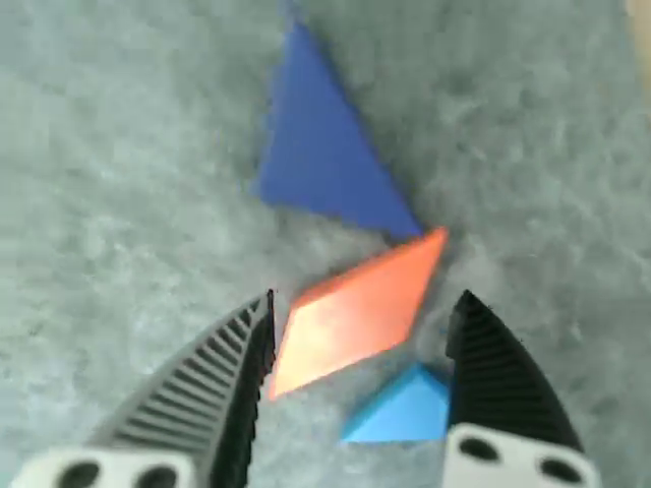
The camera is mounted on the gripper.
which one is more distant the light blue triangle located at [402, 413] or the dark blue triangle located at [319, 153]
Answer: The light blue triangle.
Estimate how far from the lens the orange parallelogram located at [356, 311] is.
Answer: 13.2 cm.
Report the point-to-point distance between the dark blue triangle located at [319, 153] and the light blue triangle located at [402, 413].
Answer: 8.6 cm.
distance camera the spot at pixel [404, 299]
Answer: 13.1 cm.
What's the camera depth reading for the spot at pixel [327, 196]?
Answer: 12.6 cm.
